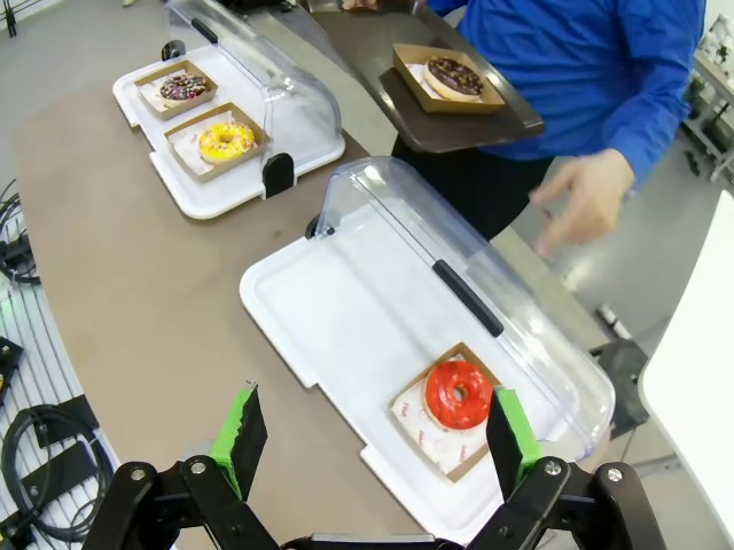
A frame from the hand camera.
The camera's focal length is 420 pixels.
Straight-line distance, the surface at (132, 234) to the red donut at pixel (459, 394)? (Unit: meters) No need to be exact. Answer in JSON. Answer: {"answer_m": 0.53}
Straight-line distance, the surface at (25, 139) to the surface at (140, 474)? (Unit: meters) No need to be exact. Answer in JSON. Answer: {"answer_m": 0.88}
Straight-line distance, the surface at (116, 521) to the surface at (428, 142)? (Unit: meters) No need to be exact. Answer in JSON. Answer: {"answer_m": 0.47}
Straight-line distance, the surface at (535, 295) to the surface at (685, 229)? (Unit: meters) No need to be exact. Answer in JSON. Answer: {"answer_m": 2.83}
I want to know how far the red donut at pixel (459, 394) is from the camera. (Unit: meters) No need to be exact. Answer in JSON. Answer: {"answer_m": 0.52}
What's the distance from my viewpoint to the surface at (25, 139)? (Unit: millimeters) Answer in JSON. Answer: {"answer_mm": 596}
